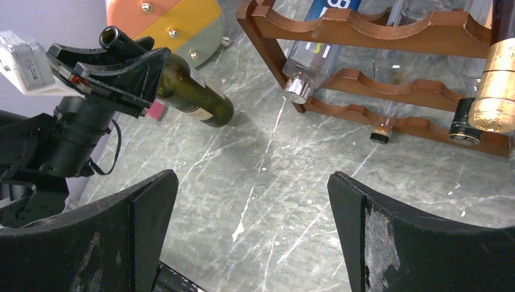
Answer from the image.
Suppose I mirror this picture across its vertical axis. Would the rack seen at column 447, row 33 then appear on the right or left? left
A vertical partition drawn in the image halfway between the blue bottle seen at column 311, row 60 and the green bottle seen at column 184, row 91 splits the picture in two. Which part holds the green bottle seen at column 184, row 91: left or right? left
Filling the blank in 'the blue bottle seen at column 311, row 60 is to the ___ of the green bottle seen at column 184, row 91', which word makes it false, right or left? left
